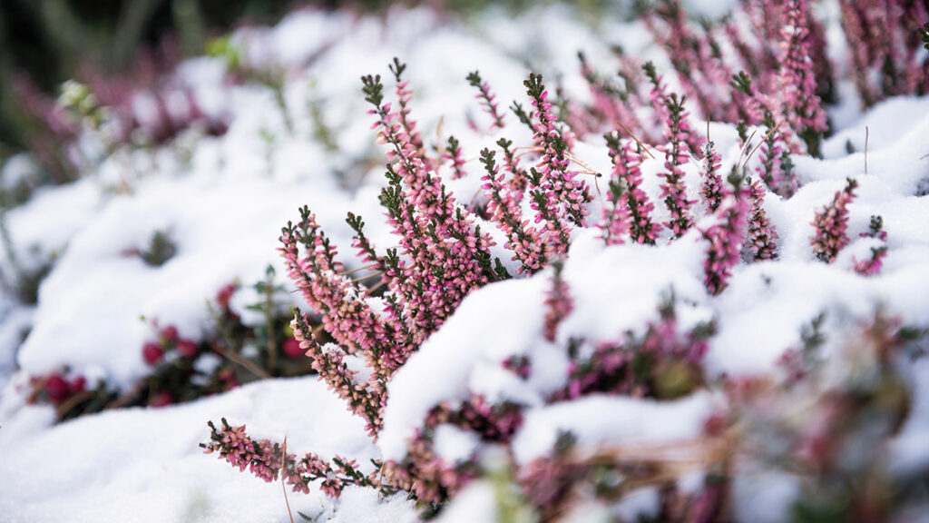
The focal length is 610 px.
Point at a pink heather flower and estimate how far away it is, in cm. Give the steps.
Pixel: (424, 228)
Endpoints: (396, 61), (443, 320)
Size in pixels = √((443 - 396)² + (320 - 61)²) = 263 px
Actual size ≈ 10.9 cm
Distance from the camera = focal length · actual size / size in pixels = 610 · 10.9 / 263 = 25.3 cm
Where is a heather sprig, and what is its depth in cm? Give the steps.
Pixel: (288, 464)
Endpoints: (200, 444), (395, 490)
Size in pixels = √((395 - 200)² + (490 - 444)²) = 200 px
Actual size ≈ 8.1 cm
Distance from the camera = focal length · actual size / size in pixels = 610 · 8.1 / 200 = 24.7 cm
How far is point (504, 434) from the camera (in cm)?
21.0
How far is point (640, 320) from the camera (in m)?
0.20
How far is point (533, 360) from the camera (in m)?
0.21
